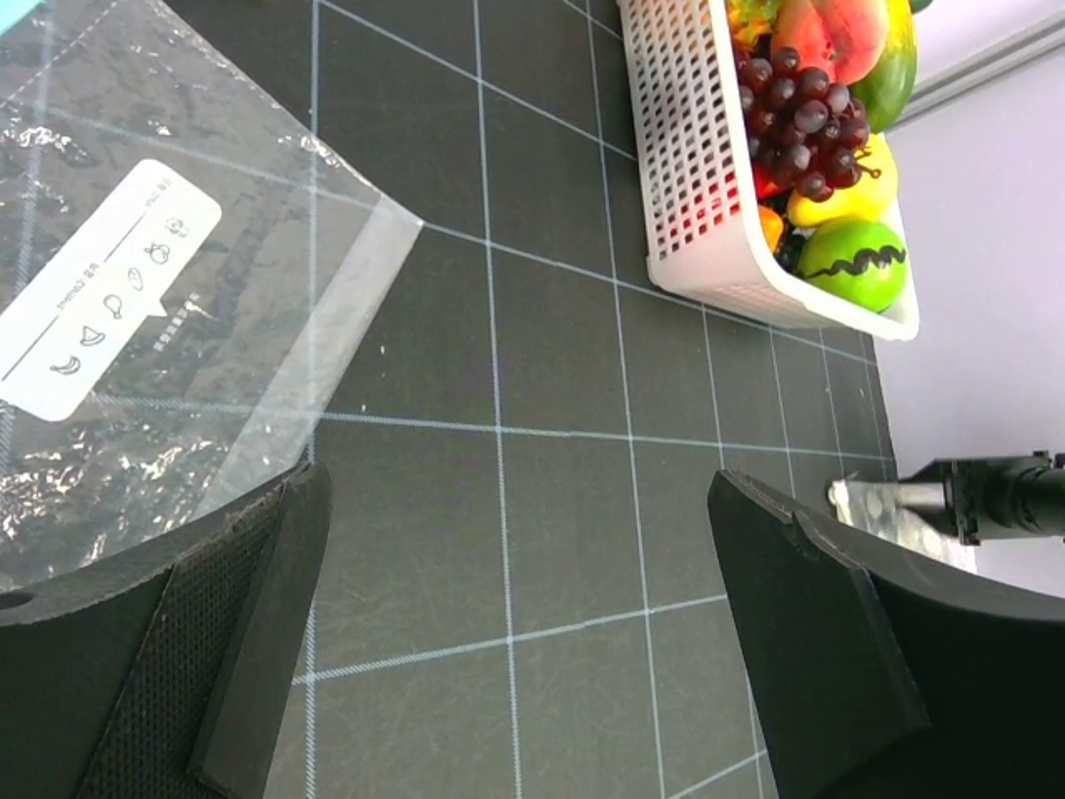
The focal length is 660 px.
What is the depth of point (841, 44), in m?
0.47
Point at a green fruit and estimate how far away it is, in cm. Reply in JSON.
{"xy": [856, 258], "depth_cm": 48.3}
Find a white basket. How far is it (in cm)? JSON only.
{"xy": [711, 257], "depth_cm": 41.1}
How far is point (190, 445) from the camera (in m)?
0.25
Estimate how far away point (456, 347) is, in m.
0.34
